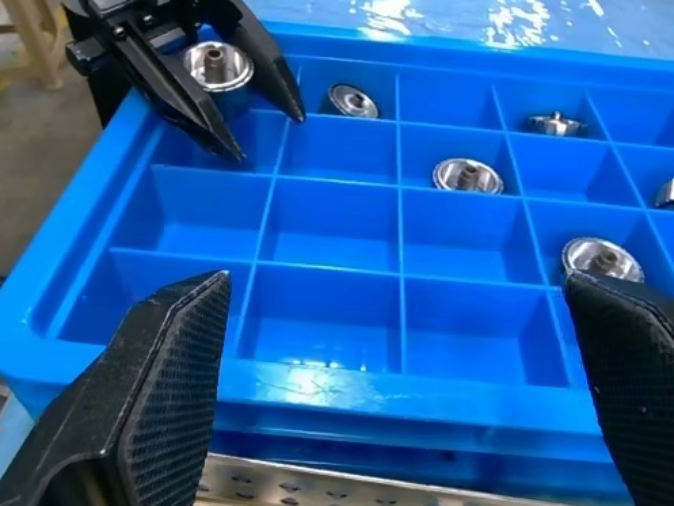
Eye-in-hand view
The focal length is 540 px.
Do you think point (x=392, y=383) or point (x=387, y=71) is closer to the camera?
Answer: point (x=392, y=383)
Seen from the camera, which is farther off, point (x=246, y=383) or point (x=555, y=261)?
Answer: point (x=555, y=261)
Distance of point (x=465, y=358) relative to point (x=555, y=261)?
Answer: 7.1cm
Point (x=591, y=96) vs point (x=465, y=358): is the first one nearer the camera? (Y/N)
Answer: N
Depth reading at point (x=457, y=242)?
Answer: 25.2cm
